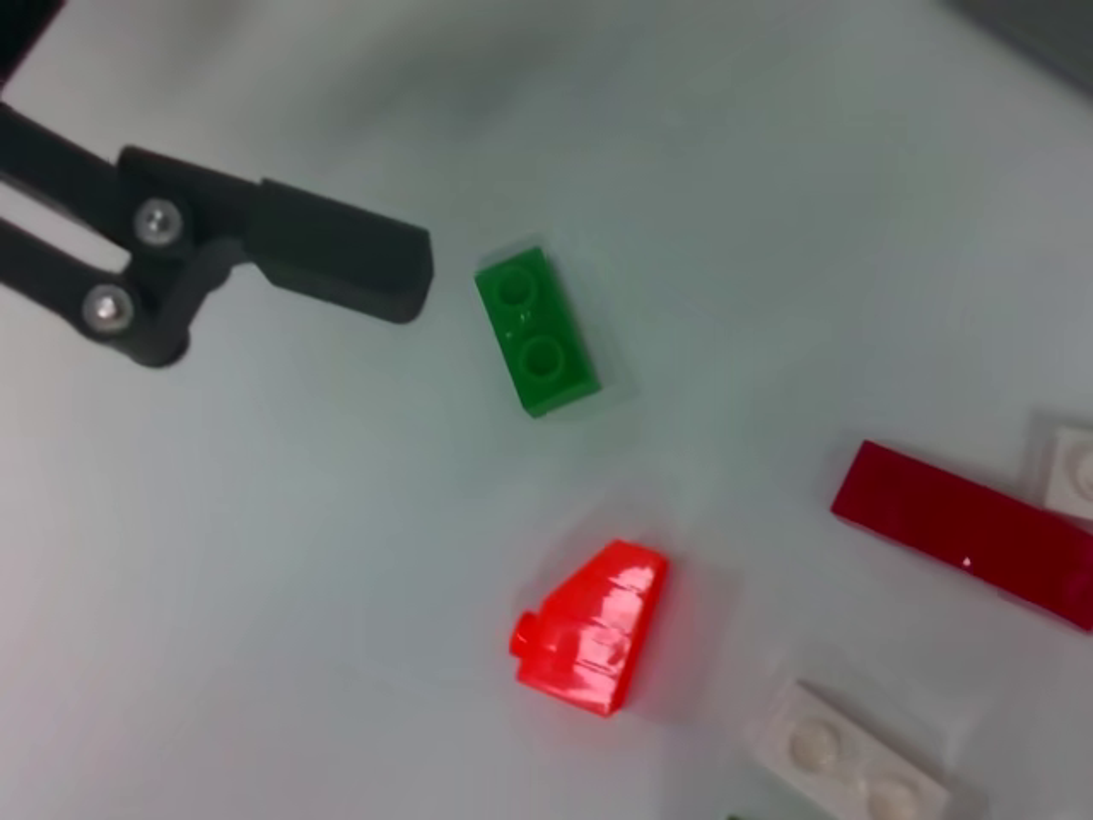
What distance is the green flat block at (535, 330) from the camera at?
21.0 cm

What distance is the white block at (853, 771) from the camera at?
18.5 cm

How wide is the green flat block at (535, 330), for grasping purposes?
1.6 cm

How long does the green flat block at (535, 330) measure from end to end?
3.3 cm

